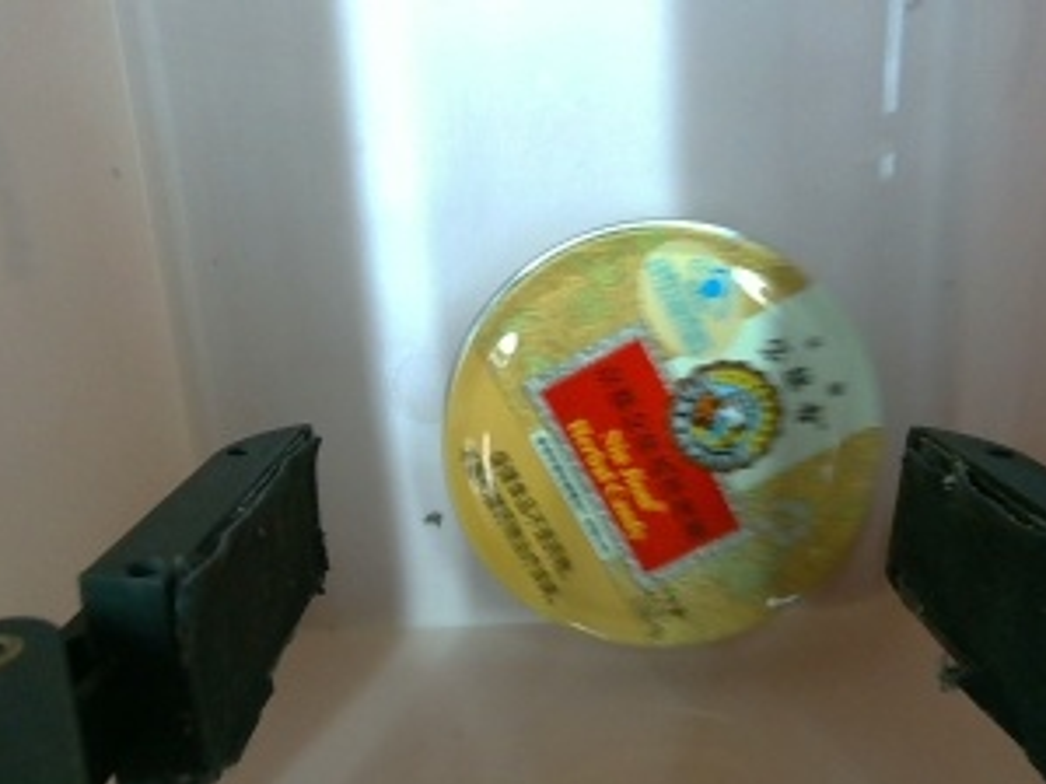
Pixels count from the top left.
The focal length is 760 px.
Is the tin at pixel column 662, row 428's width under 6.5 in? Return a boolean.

True

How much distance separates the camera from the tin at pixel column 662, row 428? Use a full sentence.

Measured from the camera, the tin at pixel column 662, row 428 is 12.0 cm away.

